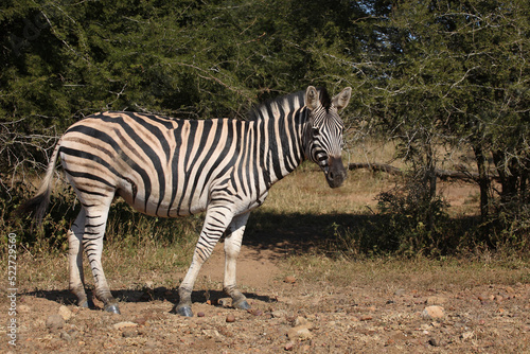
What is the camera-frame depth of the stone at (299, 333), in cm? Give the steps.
Opposite edges: (286, 333), (312, 333)
Real size parallel to the image plane ≈ 23.4 cm
Size in the image = 312 - 286 = 26 px
Focal length ≈ 980 px
Distance from the camera = focal length × real size / size in the image = 980 × 23.4 / 26 = 882.0 cm
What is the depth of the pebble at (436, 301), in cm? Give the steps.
Opposite edges: (426, 300), (446, 300)
Real size parallel to the image plane ≈ 24.2 cm
Size in the image = 446 - 426 = 20 px
Distance from the camera = focal length × real size / size in the image = 980 × 24.2 / 20 = 1185.8 cm
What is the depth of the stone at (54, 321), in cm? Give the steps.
Opposite edges: (45, 322), (64, 322)
Real size parallel to the image plane ≈ 18.1 cm
Size in the image = 64 - 45 = 19 px
Distance from the camera = focal length × real size / size in the image = 980 × 18.1 / 19 = 933.6 cm
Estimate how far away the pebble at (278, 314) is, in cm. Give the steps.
Opposite edges: (271, 314), (286, 312)
Real size parallel to the image plane ≈ 17.1 cm
Size in the image = √((286 - 271)² + (314 - 312)²) = 15 px
Distance from the camera = focal length × real size / size in the image = 980 × 17.1 / 15 = 1117.2 cm
